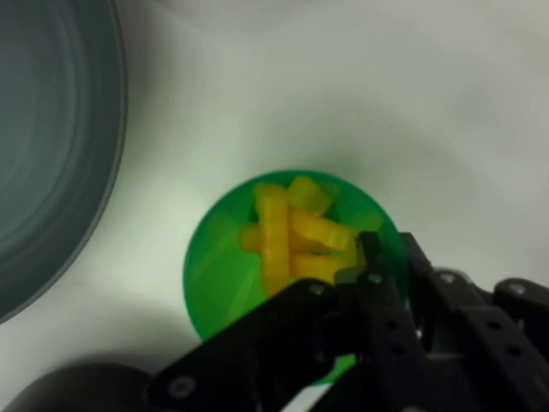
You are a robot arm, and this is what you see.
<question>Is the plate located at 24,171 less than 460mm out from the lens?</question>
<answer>yes</answer>
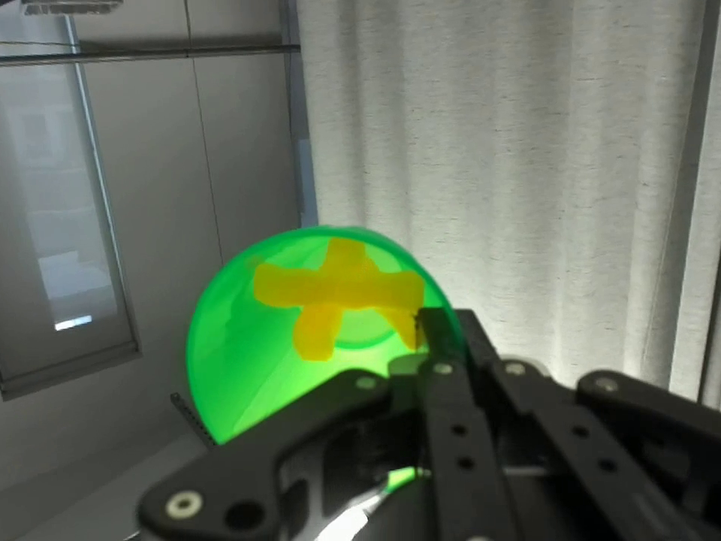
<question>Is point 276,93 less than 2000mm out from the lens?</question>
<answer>no</answer>
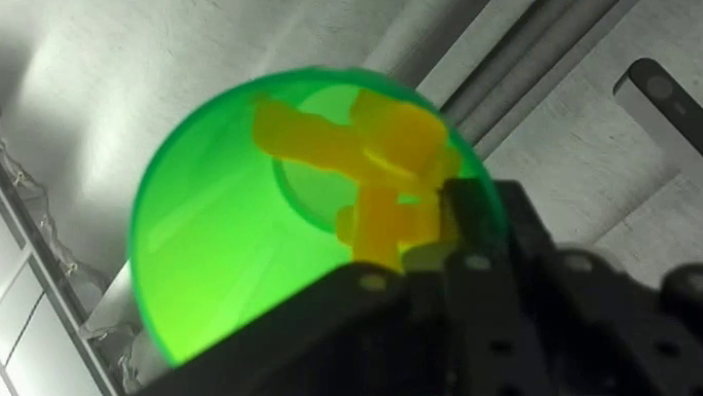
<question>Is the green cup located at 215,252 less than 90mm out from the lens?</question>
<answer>no</answer>
